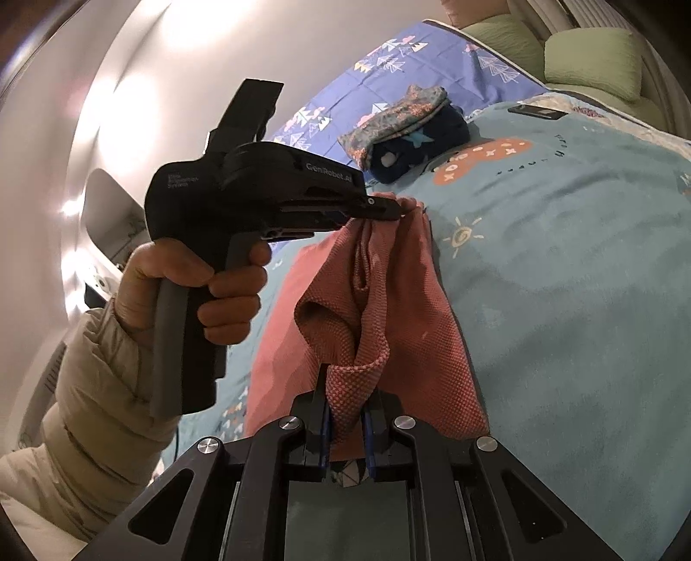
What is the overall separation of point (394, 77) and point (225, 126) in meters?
1.094

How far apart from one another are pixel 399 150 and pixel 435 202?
173 mm

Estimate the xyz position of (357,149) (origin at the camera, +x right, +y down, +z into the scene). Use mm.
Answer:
(17, -250, 390)

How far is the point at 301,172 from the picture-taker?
111 mm

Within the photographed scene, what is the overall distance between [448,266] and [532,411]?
13.0 cm

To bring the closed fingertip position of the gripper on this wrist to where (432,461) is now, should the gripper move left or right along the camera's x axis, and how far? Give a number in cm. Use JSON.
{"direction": "right", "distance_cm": 2.2}

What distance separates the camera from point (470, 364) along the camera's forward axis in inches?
5.15

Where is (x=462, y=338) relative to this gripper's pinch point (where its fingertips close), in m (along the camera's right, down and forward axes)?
(0.066, -0.015, 0.017)

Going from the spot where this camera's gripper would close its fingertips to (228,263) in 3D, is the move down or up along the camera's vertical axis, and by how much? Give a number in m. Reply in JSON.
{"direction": "up", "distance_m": 0.056}

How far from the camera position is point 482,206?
0.212 metres

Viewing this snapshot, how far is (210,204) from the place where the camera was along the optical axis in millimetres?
103

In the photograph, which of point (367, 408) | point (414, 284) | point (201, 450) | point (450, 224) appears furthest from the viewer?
point (450, 224)

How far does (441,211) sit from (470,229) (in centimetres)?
6.0

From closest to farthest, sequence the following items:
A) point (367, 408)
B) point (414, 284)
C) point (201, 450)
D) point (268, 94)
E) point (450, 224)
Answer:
1. point (201, 450)
2. point (367, 408)
3. point (268, 94)
4. point (414, 284)
5. point (450, 224)

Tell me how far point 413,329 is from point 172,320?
13.5 cm

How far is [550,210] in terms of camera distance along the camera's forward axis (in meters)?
0.151

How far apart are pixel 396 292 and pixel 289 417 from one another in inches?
4.64

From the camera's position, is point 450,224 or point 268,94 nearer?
point 268,94

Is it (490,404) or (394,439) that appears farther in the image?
(490,404)

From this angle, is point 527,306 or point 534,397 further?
point 527,306

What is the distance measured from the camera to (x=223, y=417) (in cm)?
29.2

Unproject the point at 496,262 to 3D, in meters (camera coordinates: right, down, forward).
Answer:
(0.103, -0.027, 0.163)

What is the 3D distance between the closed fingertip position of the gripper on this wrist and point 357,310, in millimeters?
34

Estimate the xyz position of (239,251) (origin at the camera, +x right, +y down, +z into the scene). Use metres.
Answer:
(-0.058, -0.027, 0.134)

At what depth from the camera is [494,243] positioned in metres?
0.175

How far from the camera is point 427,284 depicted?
173mm

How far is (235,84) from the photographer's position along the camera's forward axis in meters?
0.968
